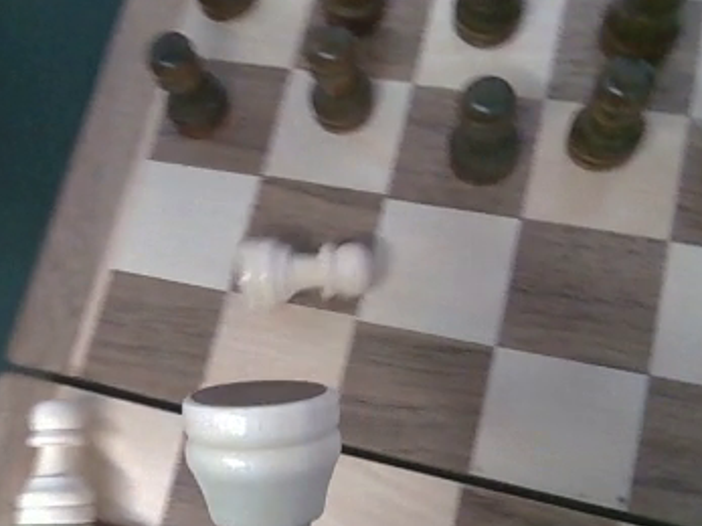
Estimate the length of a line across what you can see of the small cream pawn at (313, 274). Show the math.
True size ~ 3.1 cm
Edges: (237, 274), (373, 274)
Apparent size = 373 - 237 = 136 px
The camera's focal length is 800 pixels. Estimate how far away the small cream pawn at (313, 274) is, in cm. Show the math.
Distance = focal length * true size / apparent size = 800 * 3.1 / 136 = 18.2 cm
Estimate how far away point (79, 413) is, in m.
0.179
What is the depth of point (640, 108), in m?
0.153
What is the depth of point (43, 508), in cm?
16.8
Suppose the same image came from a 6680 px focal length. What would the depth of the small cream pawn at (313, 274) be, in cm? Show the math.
Distance = focal length * true size / apparent size = 6680 * 3.1 / 136 = 152.3 cm
